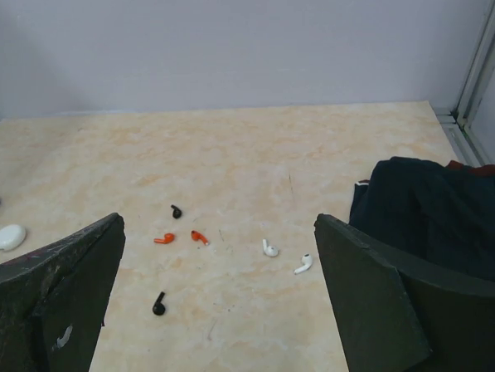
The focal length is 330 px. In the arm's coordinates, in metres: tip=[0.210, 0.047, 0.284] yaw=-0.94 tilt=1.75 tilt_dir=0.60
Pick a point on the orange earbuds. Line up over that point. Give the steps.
Orange earbuds: pixel (166, 239)
Spot straight below the gripper: below the picture
Error right in the picture: about -0.130 m
Error up in the picture: about 0.220 m
Picture right, in the arm's axes = (cos(yaw), sin(yaw)) = (cos(-0.94), sin(-0.94)) = (0.590, -0.808)
Picture up, in the arm's axes = (-sin(yaw), cos(yaw)) = (0.808, 0.590)
Move = error right * picture right + error up * picture up = -0.130 * (0.590, -0.808) + 0.220 * (0.808, 0.590) = (0.101, 0.235) m
Target = tip + move = (0.210, 0.047) + (0.101, 0.235) = (0.311, 0.282) m
Distance to move = sqrt(0.101^2 + 0.235^2) = 0.256 m
Lined up to begin with (within 0.02 m)? 0.256 >= 0.02, so no
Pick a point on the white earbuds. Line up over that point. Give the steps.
White earbuds: pixel (271, 248)
Spot straight below the gripper: below the picture
Error right in the picture: about 0.026 m
Error up in the picture: about 0.182 m
Picture right, in the arm's axes = (cos(yaw), sin(yaw)) = (cos(-0.94), sin(-0.94)) = (0.590, -0.808)
Picture up, in the arm's axes = (-sin(yaw), cos(yaw)) = (0.808, 0.590)
Move = error right * picture right + error up * picture up = 0.026 * (0.590, -0.808) + 0.182 * (0.808, 0.590) = (0.162, 0.086) m
Target = tip + move = (0.210, 0.047) + (0.162, 0.086) = (0.372, 0.133) m
Distance to move = sqrt(0.162^2 + 0.086^2) = 0.183 m
Lined up to begin with (within 0.02 m)? 0.183 >= 0.02, so no
